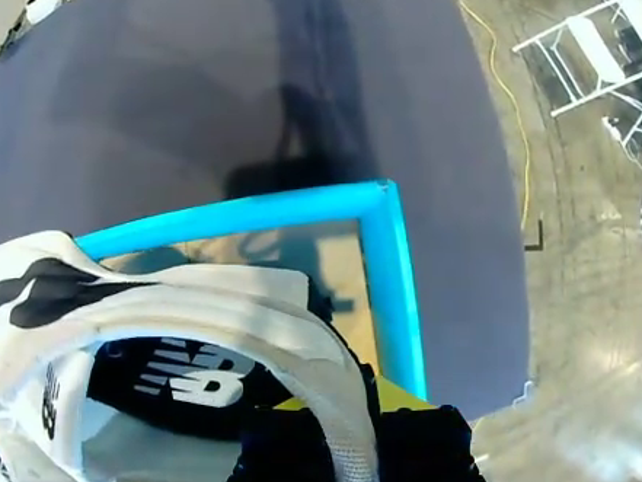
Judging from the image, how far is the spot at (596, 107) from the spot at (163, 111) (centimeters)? 227.9 centimeters
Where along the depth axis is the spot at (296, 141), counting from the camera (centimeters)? 36.8 centimeters
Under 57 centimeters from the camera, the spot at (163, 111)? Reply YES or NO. YES
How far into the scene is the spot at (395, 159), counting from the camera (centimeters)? 37.3 centimeters
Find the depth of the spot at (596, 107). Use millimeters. 1252 millimeters
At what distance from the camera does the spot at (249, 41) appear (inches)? 14.6 inches
